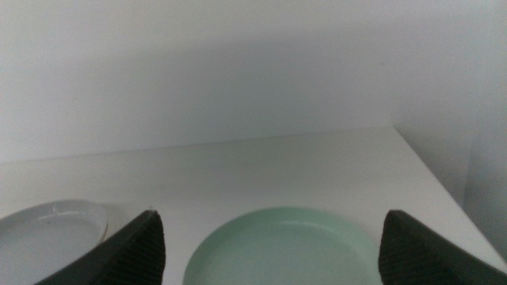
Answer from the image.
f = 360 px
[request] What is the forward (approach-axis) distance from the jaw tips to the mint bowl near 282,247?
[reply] 22.1 cm
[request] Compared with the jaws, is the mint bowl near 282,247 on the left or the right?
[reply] Right
